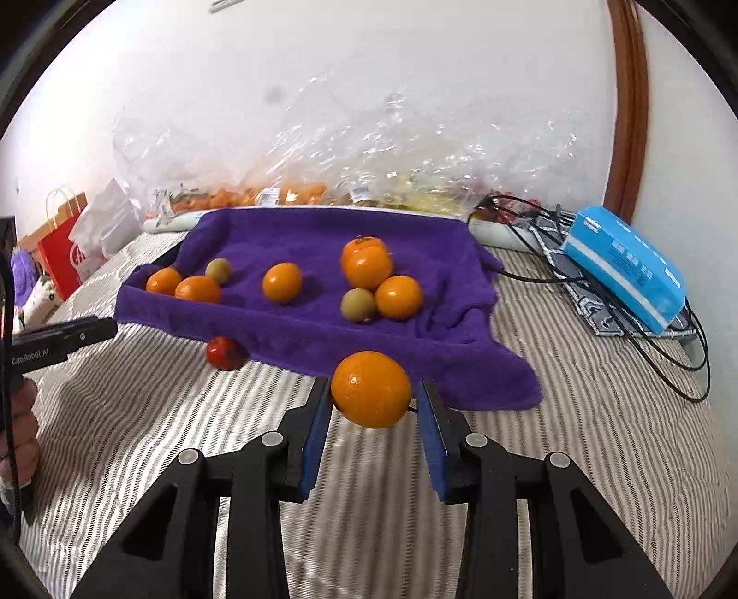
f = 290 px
> Taking x as the pixel column, increasing rightward, which object would argmin over x return: the orange at (370, 387) or the blue tissue pack? Return JSON.
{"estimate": "the orange"}
> Rotating the picture 90 degrees counterclockwise, which would sit farther left, the orange at (370, 387) or the blue tissue pack? Return JSON.
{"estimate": "the blue tissue pack"}
> Suppose a calibration error shifted a marker from the blue tissue pack to the orange at (370, 387). In which direction is the shift, left or right? Return JSON.
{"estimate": "left"}
> If objects were handed over in order from the top of the image to the bottom, which of the blue tissue pack or the small red fruit at (224, 354) would be handed over first? Return JSON.
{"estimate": "the blue tissue pack"}
> If I poke the small red fruit at (224, 354) on its right side, will it slide toward the centre of the photo? Return JSON.
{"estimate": "no"}
> Suppose you stand behind the camera facing the same way. Which shoulder, right or left, is the small red fruit at (224, 354) closer to? Return JSON.
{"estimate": "left"}
